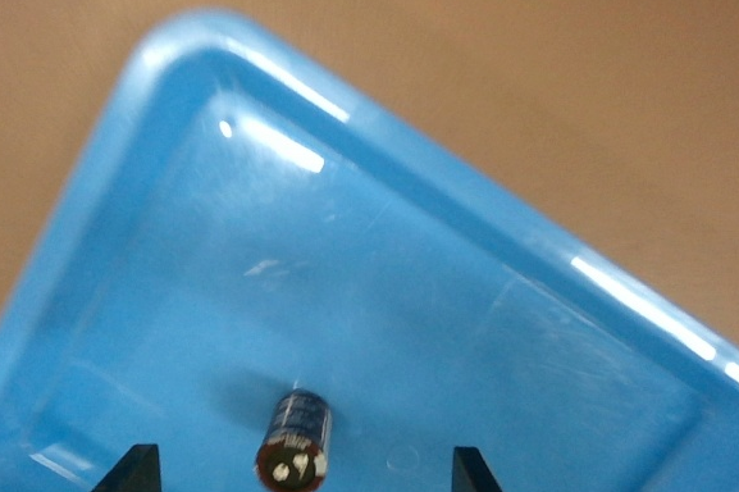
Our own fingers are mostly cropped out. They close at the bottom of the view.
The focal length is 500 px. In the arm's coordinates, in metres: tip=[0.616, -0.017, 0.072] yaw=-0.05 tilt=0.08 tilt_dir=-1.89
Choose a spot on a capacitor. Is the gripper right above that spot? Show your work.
Capacitor: at (296, 441)
Where the gripper would land: (319, 384)
Error right in the image ~ -0.008 m
Error up in the image ~ -0.007 m
Image right, in the arm's axes = (cos(yaw), sin(yaw)) = (cos(-0.05), sin(-0.05)) = (0.999, -0.050)
Image up, in the arm's axes = (-sin(yaw), cos(yaw)) = (0.050, 0.999)
Move = error right * image right + error up * image up = -0.008 * (0.999, -0.050) + (-0.007) * (0.050, 0.999) = (-0.008, -0.007) m
Goal = tip + move = (0.616, -0.017) + (-0.008, -0.007) = (0.608, -0.024) m
Distance to move = sqrt((-0.008)**2 + (-0.007)**2) = 0.011 m
Lined up (within 0.02 m)? 0.011 < 0.02, so yes
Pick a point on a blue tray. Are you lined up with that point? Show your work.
Blue tray: at (78, 295)
Where the gripper would land: (319, 384)
Error right in the image ~ -0.111 m
Error up in the image ~ 0.048 m
Image right, in the arm's axes = (cos(yaw), sin(yaw)) = (cos(-0.05), sin(-0.05)) = (0.999, -0.050)
Image up, in the arm's axes = (-sin(yaw), cos(yaw)) = (0.050, 0.999)
Move = error right * image right + error up * image up = -0.111 * (0.999, -0.050) + 0.048 * (0.050, 0.999) = (-0.108, 0.054) m
Goal = tip + move = (0.616, -0.017) + (-0.108, 0.054) = (0.508, 0.037) m
Distance to move = sqrt((-0.108)**2 + 0.054**2) = 0.121 m
Lined up (within 0.02 m)? 0.121 >= 0.02, so no
